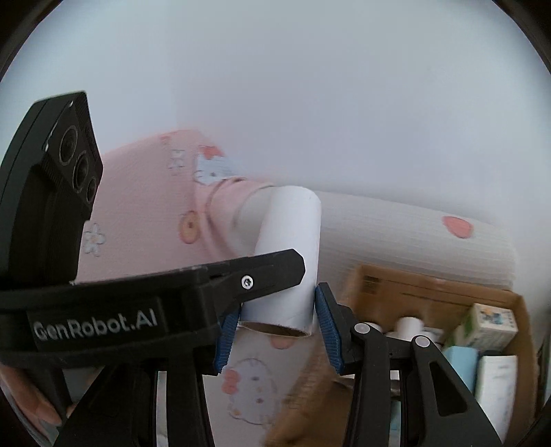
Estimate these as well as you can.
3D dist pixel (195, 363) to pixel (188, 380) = 1.0 centimetres
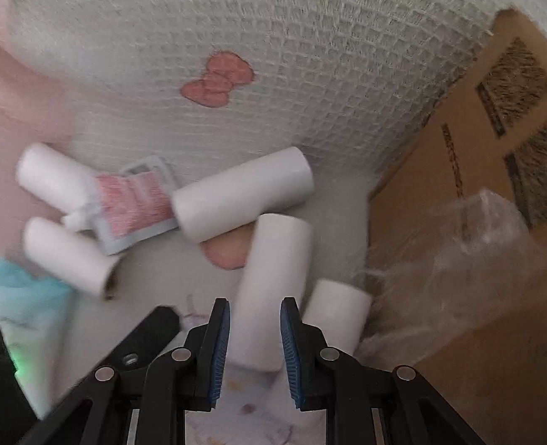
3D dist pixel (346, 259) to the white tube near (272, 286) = 7.5 centimetres
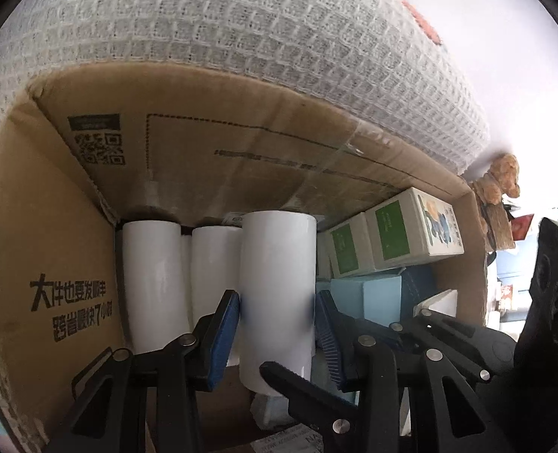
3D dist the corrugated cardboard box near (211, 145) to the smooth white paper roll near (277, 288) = 7.1 centimetres
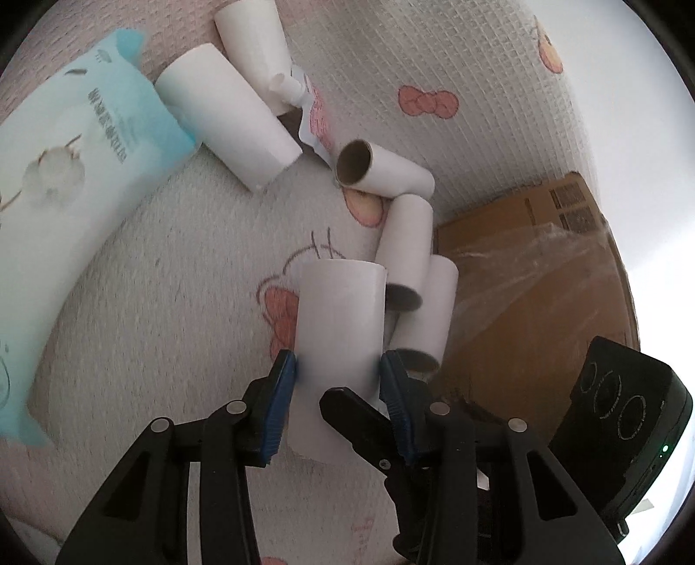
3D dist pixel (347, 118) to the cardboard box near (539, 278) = 23.0 centimetres
